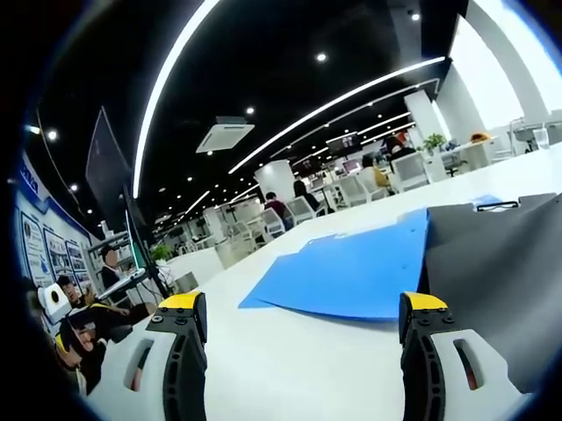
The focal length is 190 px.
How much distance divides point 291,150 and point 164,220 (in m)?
4.690

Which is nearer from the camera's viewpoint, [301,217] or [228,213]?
[301,217]

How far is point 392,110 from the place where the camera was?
5.275m

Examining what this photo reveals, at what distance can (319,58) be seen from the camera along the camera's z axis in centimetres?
239.9

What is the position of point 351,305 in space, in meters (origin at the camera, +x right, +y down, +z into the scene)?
(0.069, 0.120, 0.212)

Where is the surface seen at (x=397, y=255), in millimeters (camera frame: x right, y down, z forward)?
(147, 63, 244)

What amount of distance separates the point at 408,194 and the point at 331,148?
2.858 meters

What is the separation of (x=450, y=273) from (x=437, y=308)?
0.454ft

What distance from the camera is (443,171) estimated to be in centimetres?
236.5

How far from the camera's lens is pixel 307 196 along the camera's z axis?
325.6cm

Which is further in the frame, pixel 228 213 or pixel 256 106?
pixel 228 213

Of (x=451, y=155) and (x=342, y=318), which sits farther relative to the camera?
(x=451, y=155)

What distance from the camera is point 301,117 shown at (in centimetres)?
422.4

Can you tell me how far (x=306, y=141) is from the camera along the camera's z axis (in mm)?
5484

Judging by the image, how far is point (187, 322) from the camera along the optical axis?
0.206ft

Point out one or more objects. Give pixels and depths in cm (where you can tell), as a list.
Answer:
- blue folder [355,273]: 27.4 cm
- dark folder [497,264]

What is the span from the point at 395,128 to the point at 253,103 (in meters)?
4.924

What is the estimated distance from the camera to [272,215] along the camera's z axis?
381.7 centimetres
